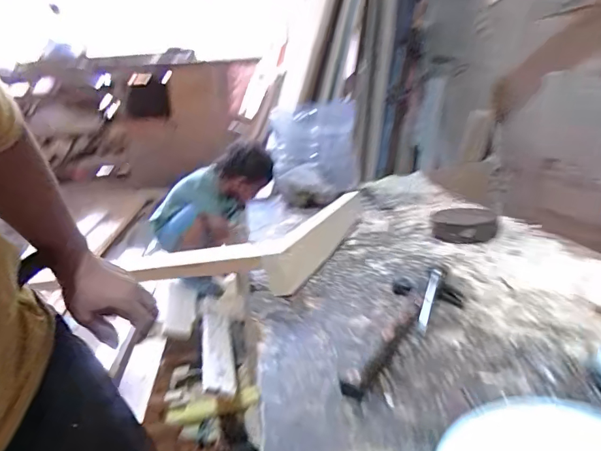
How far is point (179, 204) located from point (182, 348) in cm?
52.9

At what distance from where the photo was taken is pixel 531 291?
0.655 metres

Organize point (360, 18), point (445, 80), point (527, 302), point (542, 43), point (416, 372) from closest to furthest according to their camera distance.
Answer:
point (416, 372) → point (527, 302) → point (542, 43) → point (445, 80) → point (360, 18)

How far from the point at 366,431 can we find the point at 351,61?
259.9cm

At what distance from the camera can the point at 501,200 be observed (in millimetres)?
1638

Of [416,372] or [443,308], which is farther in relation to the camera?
[443,308]

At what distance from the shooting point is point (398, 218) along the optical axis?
3.645ft

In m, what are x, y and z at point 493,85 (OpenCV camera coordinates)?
(0.671, -0.485, 1.575)

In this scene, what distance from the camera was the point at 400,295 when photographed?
678mm

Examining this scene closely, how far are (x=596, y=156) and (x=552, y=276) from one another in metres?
0.641

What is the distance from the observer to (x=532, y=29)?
1283mm

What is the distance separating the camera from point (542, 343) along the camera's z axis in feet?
1.698

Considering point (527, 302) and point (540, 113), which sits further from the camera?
point (540, 113)

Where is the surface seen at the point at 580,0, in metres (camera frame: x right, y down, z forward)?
(0.658, -0.527, 1.065)

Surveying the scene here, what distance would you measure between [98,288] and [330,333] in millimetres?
290

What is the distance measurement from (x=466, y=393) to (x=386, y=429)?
0.099 metres

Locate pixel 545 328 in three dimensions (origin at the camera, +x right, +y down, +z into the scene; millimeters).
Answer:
(296, 125, 549)

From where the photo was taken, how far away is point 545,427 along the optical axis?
0.355 meters

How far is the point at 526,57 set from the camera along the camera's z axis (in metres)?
1.371

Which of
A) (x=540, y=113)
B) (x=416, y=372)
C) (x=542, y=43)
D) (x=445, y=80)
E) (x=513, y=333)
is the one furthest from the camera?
(x=445, y=80)

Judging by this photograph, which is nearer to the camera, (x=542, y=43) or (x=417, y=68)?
(x=542, y=43)

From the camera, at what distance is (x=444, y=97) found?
191.5cm

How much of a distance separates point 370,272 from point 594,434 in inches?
18.23
